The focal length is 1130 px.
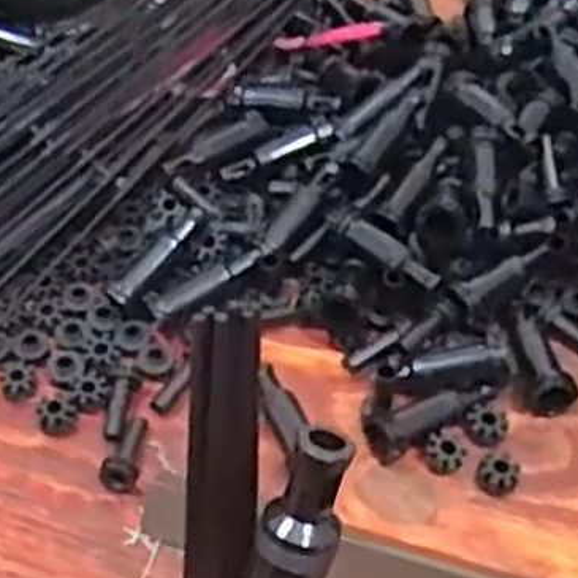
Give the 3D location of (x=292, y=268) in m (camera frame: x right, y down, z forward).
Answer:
(0.001, -0.011, 0.602)

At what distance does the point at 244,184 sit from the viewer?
63.3 centimetres

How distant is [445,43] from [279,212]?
0.579 feet

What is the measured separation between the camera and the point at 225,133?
0.649 meters

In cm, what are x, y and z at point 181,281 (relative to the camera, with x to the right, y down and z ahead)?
(-5.7, -0.4, 59.3)

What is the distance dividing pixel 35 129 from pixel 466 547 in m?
0.318

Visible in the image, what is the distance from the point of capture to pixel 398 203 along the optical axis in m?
0.608

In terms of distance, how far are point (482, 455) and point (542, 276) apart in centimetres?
11.5

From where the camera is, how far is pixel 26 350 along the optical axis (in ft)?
1.837

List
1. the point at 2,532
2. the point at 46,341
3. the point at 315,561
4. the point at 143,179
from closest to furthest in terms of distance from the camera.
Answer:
the point at 315,561
the point at 2,532
the point at 46,341
the point at 143,179

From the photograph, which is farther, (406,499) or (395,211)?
(395,211)

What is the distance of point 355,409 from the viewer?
555 millimetres

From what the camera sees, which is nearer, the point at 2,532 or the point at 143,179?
the point at 2,532

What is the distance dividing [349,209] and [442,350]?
0.100 m

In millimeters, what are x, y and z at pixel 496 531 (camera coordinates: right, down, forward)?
(93, 109, 519)

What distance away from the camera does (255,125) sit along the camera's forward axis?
25.71 inches

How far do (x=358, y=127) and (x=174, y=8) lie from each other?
142 mm

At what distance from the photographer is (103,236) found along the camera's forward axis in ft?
1.986

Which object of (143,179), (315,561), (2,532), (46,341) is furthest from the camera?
(143,179)

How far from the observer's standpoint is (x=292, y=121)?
0.654m

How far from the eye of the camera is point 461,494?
53.1 centimetres

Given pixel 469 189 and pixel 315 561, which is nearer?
pixel 315 561

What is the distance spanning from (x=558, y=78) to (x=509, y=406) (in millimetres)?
210
